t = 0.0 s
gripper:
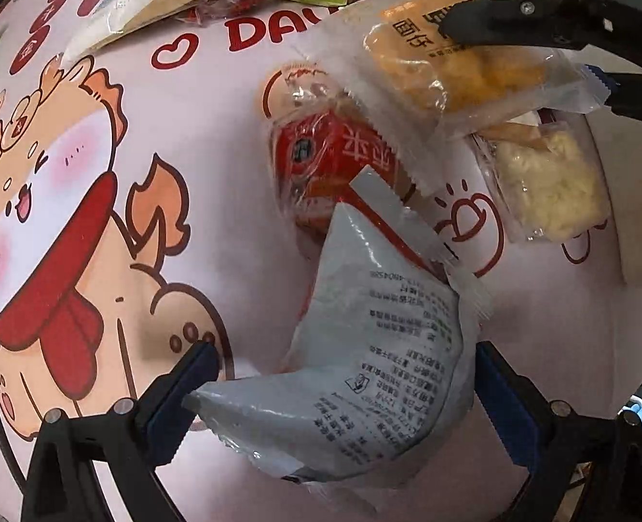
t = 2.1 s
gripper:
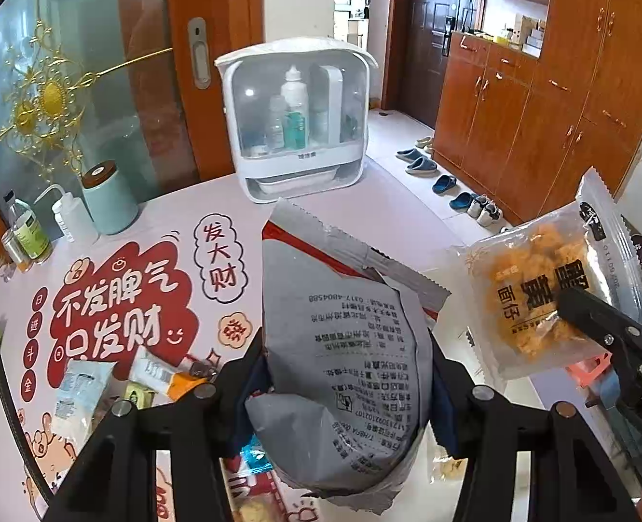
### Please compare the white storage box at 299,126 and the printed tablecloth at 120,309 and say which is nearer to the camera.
the printed tablecloth

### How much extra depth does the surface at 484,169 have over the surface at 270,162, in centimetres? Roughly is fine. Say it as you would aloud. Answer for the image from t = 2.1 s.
one hundred eighteen centimetres

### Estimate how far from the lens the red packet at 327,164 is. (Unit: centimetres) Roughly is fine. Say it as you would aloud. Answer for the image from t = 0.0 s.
nine centimetres

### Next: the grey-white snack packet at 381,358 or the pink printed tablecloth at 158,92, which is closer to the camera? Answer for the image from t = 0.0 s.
the grey-white snack packet

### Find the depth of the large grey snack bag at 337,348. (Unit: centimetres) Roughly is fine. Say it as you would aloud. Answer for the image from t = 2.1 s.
nine centimetres

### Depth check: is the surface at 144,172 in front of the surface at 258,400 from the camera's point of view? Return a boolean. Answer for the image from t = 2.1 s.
false

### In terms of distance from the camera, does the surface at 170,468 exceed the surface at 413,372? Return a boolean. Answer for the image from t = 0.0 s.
true

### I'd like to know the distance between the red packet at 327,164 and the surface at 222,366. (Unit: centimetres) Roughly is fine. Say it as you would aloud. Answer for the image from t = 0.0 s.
nine centimetres

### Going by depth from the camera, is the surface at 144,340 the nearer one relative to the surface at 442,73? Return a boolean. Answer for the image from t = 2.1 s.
true

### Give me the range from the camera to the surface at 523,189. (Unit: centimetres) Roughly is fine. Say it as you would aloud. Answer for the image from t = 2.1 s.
one hundred forty-four centimetres

